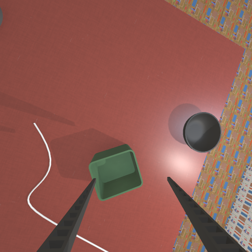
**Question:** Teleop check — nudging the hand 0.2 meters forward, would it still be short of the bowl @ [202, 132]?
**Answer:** no

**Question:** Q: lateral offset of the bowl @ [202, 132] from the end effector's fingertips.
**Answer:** right: 0.21 meters

